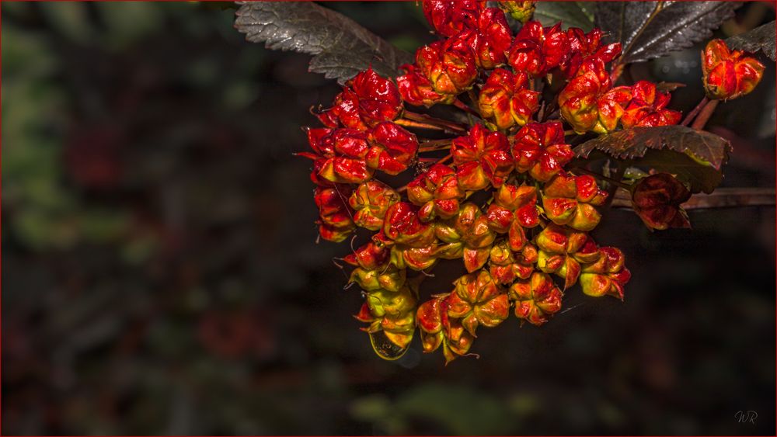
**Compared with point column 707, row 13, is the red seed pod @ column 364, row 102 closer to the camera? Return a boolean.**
true

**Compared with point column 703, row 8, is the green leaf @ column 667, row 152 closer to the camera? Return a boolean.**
true

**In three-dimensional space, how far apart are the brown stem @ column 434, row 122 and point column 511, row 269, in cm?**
2.5 centimeters

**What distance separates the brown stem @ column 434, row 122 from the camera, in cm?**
17.2 centimeters

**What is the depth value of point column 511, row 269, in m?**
0.159 meters

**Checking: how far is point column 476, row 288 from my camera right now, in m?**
0.160 meters

